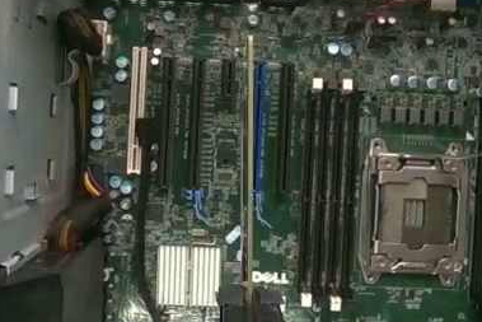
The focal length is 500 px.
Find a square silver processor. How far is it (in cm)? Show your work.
Position in the image: (413, 192)
Edge pixels: (413, 272), (416, 154)
Size in the image = √((416 − 413)² + (272 − 154)²) = 118 px
Real size ≈ 8.3 cm
Depth = focal length × real size ÷ size in the image = 500 × 8.3 ÷ 118 = 35.2 cm
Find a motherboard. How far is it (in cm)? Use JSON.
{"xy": [337, 163], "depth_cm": 35.1}
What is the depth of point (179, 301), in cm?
34.2
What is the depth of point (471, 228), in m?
0.356
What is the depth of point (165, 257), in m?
0.342
